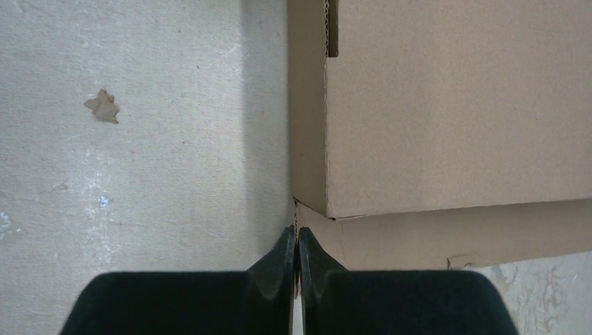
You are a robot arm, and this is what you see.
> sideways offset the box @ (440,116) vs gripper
It comes to 60 mm to the right.
